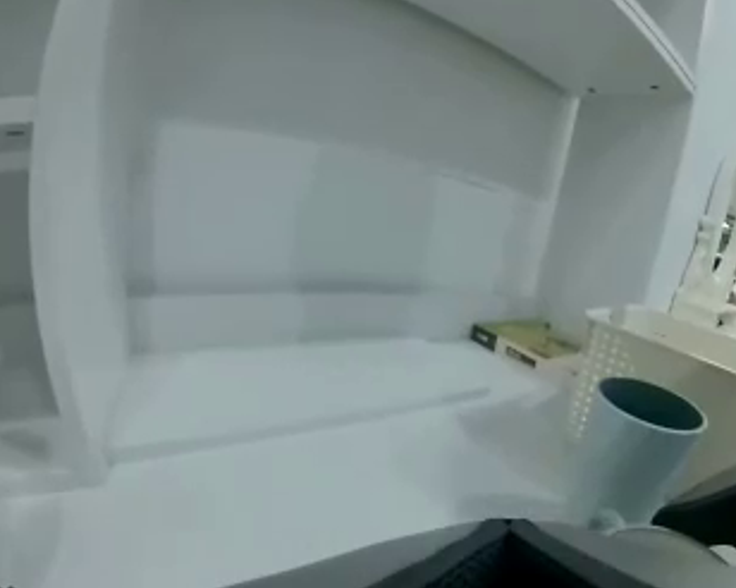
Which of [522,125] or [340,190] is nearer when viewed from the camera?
[340,190]

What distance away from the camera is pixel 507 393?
42.8cm

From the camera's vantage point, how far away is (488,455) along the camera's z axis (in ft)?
1.00

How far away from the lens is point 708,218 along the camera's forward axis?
37.55 inches

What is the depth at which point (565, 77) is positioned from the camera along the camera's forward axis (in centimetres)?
54.6

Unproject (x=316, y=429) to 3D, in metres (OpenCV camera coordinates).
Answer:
(-0.053, 0.125, 0.338)

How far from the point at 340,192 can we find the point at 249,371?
0.26 meters

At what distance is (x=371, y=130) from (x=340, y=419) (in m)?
0.39

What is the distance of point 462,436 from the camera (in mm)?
335

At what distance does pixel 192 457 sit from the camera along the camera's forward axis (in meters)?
0.29

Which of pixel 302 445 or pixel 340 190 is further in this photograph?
pixel 340 190

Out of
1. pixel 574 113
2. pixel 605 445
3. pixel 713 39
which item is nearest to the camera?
pixel 605 445

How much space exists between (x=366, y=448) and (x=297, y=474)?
0.220ft

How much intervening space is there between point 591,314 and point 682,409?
0.457ft

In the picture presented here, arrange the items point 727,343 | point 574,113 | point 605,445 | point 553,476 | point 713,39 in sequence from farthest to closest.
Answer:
point 574,113 → point 713,39 → point 727,343 → point 553,476 → point 605,445

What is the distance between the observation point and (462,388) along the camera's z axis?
0.43 metres

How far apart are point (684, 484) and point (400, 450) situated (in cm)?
27.0

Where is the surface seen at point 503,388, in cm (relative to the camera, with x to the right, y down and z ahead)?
(17.4, 12.5, 44.2)

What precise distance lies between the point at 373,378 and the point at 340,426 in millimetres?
105

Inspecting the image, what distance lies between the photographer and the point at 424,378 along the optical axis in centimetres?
44.9

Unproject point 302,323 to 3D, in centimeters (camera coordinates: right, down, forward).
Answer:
(-9.1, 4.0, 52.3)

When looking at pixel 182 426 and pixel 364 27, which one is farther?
pixel 364 27

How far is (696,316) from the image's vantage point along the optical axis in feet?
3.17
